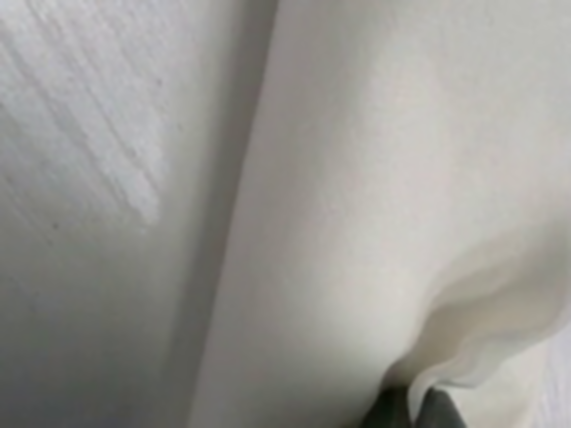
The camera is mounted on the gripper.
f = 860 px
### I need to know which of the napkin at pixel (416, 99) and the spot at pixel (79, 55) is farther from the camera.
The napkin at pixel (416, 99).

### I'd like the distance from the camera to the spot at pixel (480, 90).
12.7 centimeters.

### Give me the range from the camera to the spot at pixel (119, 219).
11.0 centimeters.

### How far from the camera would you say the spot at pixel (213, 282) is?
12.5 centimeters.

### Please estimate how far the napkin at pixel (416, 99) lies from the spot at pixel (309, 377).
4.2 centimeters.

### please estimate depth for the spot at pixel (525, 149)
14.0 centimeters.

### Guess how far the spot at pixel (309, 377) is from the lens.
12.5 centimeters.

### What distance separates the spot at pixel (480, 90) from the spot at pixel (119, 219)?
5.5 centimeters.

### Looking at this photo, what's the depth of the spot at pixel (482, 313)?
15.1 centimeters.

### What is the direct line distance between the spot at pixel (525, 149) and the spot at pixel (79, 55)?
7.3 centimeters.

